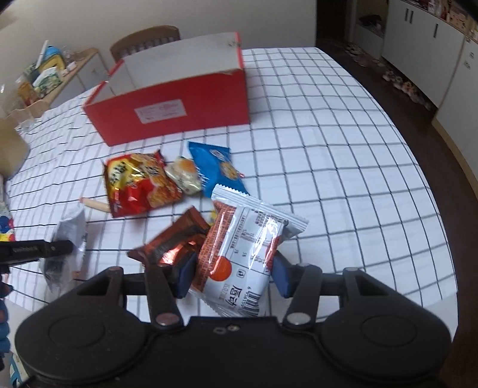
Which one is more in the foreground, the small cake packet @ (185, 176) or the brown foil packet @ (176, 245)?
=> the brown foil packet
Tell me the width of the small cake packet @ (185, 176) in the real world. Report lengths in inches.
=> 1.3 inches
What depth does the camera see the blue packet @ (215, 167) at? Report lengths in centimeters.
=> 26.2 centimeters
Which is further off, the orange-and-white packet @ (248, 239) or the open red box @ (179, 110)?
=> the open red box
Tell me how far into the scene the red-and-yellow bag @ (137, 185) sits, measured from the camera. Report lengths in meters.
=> 0.267 meters
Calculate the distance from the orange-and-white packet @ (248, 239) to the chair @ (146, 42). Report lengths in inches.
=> 52.4 inches
